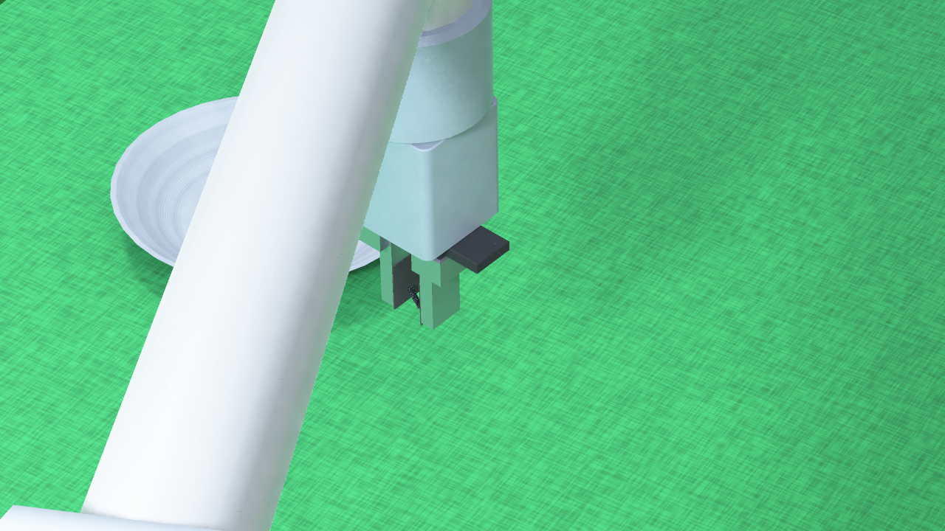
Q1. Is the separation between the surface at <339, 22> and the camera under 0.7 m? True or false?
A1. False

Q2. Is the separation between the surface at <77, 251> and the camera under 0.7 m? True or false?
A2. False

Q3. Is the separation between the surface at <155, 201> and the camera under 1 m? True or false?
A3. False

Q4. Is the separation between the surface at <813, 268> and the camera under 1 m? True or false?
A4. False

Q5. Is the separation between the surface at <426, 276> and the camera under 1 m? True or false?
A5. False

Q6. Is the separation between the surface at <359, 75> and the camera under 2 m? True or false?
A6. True

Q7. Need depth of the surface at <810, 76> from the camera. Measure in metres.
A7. 1.99

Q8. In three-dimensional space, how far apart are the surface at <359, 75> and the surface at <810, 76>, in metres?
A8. 0.80

